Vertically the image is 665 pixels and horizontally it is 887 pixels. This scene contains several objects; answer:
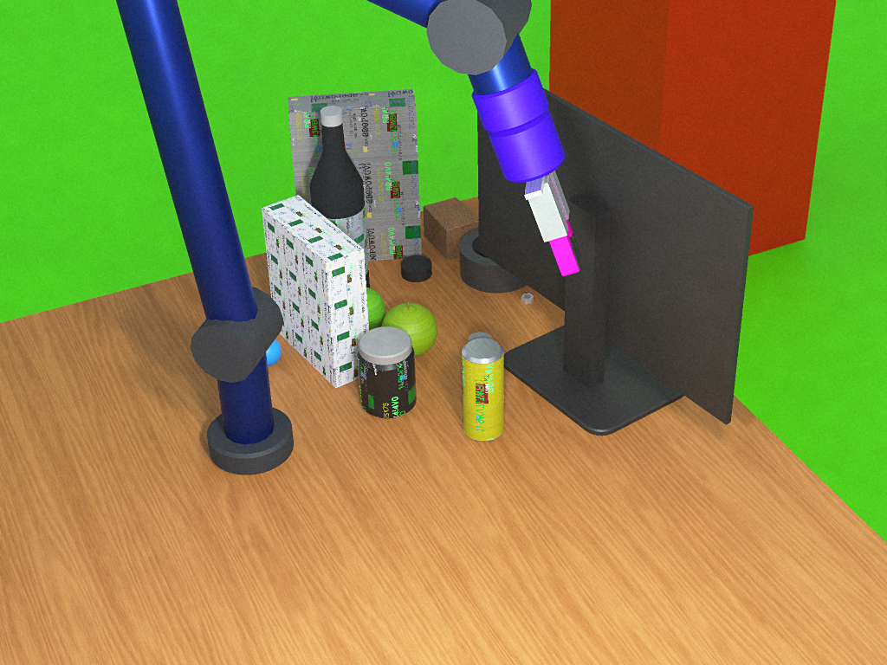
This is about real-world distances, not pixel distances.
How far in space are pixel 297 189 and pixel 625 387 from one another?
1.898ft

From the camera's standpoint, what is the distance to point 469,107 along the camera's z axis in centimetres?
443.3

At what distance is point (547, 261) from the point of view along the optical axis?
2116 millimetres

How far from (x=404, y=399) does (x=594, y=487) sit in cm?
28.2

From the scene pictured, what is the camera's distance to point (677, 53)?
3.341m

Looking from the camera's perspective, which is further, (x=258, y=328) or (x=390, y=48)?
(x=390, y=48)

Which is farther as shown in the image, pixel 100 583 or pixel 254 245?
pixel 254 245

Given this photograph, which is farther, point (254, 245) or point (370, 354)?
point (254, 245)

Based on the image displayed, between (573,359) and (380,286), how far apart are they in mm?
368

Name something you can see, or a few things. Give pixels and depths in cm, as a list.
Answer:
- monitor (628,279): 197.8 cm
- jar (386,372): 202.1 cm

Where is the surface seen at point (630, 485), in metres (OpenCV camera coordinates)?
(0.234, 0.191, 1.953)

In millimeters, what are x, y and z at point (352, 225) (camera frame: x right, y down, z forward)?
(-129, -152, 2216)

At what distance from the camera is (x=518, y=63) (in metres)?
1.581

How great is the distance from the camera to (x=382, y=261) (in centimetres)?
238.4

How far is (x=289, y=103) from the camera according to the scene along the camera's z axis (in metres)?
2.252

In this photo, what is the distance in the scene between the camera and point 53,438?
205.6 cm

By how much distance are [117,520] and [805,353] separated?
1.950 meters

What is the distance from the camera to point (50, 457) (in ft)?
6.641
